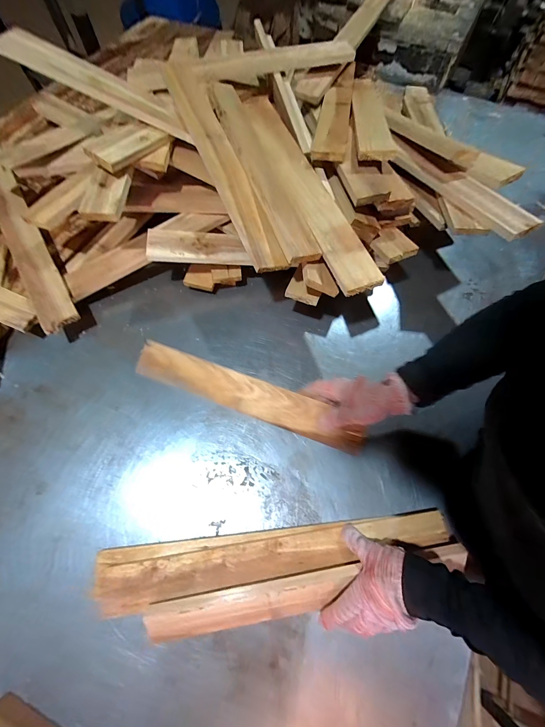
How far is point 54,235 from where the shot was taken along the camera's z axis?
2.116 ft

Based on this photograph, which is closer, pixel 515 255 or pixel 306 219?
pixel 306 219

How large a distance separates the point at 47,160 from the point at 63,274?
25.2 cm

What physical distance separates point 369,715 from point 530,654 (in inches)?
9.59

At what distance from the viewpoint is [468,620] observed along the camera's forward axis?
11.93 inches

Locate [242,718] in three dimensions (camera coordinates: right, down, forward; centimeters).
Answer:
(-3.9, 45.9, 37.5)

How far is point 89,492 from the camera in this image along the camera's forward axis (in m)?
0.470

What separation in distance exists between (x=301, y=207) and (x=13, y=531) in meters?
0.695

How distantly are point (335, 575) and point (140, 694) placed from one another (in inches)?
11.64

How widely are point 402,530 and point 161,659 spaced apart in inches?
14.81

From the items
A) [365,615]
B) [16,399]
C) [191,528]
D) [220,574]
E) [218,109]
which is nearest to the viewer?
[365,615]

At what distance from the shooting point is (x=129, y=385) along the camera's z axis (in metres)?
0.541

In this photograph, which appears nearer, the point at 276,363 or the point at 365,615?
the point at 365,615

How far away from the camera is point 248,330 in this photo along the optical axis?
0.583m

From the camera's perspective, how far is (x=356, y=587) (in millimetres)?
367

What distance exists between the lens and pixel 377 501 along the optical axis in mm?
469

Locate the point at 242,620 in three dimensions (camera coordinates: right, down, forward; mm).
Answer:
(-41, 351, 397)

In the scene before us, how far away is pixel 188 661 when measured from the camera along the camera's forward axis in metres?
0.394

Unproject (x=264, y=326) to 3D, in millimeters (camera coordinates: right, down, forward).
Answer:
(-16, -74, 586)

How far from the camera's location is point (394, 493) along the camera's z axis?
47.3 cm

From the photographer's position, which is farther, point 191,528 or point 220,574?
point 191,528

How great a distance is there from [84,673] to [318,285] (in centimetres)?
63.7

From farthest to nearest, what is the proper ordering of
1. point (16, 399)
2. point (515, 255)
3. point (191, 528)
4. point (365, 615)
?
point (515, 255), point (16, 399), point (191, 528), point (365, 615)
